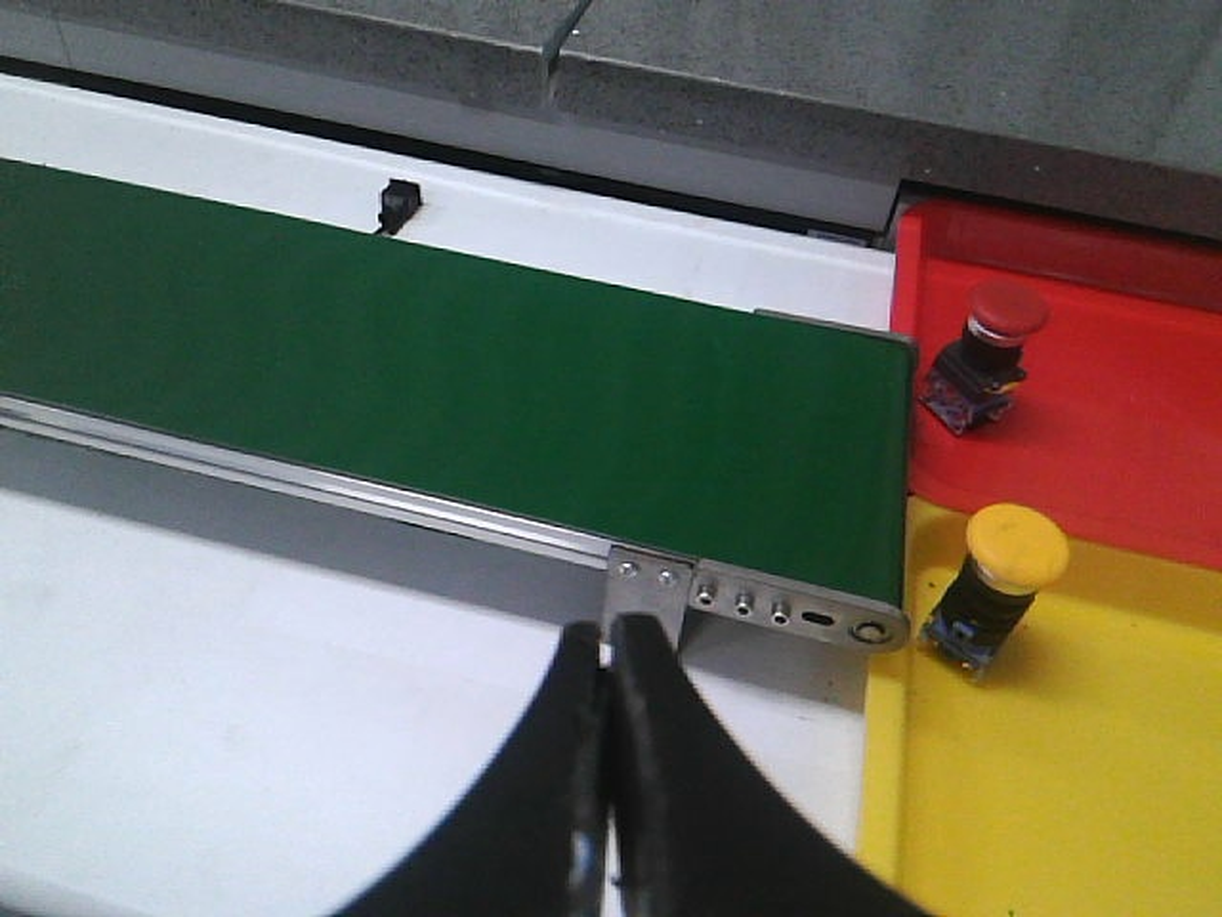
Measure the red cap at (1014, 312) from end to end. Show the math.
Actual size ≈ 3.6 cm
Opposite edges: (970, 290), (1042, 326)
Size in the image = √((1042 − 970)² + (326 − 290)²) = 80 px
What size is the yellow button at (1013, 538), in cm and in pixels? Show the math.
Actual size ≈ 3.6 cm
Opposite edges: (992, 504), (1043, 585)
Size in the image = √((1043 − 992)² + (585 − 504)²) = 96 px
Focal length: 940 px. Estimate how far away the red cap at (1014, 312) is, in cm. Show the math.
Distance = focal length × actual size / size in the image = 940 × 3.6 / 80 = 42.3 cm
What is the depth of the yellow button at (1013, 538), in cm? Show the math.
Distance = focal length × actual size / size in the image = 940 × 3.6 / 96 = 35.2 cm
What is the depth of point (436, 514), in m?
0.370
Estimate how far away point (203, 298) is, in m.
0.437
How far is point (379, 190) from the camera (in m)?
0.622
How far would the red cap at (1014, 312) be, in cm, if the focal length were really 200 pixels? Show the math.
Distance = focal length × actual size / size in the image = 200 × 3.6 / 80 = 9.0 cm
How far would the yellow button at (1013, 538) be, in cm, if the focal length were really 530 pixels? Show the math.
Distance = focal length × actual size / size in the image = 530 × 3.6 / 96 = 19.9 cm
